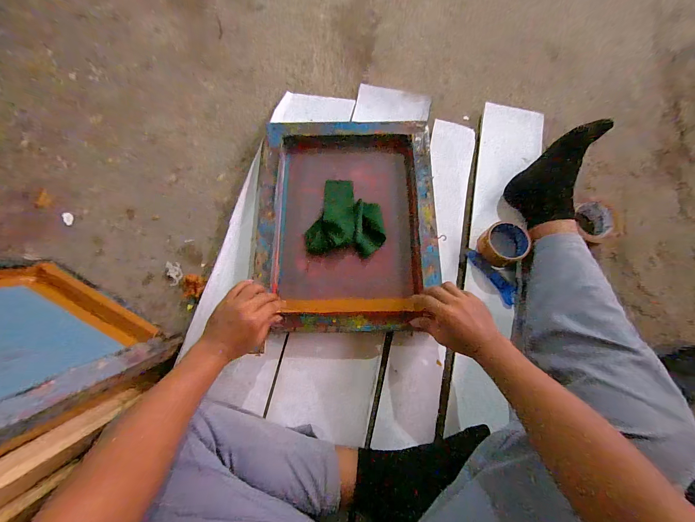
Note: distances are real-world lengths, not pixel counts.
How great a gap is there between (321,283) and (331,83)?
53.8 cm

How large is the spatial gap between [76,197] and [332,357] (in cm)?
68.5

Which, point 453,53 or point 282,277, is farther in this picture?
point 453,53

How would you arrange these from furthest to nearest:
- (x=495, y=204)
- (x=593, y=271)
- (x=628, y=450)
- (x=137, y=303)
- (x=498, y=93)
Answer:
(x=498, y=93)
(x=495, y=204)
(x=137, y=303)
(x=593, y=271)
(x=628, y=450)

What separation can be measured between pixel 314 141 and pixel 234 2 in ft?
1.81

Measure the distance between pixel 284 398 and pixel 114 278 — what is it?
43.3cm

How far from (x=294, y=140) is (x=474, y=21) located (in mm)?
610

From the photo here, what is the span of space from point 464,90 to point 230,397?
35.34 inches

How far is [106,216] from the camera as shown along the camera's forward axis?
26.35 inches

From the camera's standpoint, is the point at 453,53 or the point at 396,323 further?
the point at 453,53

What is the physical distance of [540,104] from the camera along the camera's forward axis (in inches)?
28.86

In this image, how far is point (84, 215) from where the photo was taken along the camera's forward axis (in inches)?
26.09

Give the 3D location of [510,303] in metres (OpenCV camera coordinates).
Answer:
(0.331, 0.085, 0.598)

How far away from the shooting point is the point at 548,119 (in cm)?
71.6

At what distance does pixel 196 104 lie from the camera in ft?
2.45

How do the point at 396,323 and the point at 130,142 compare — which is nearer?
the point at 396,323

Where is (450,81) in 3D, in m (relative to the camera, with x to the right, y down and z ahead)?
(0.270, -0.469, 0.772)

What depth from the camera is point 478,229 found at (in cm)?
64.5

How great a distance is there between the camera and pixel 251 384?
0.56 m

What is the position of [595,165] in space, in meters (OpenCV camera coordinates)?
(0.626, -0.242, 0.745)

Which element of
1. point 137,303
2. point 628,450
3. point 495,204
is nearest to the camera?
point 628,450

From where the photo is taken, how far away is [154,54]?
77.4 centimetres

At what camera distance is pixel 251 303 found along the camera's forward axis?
1.599ft
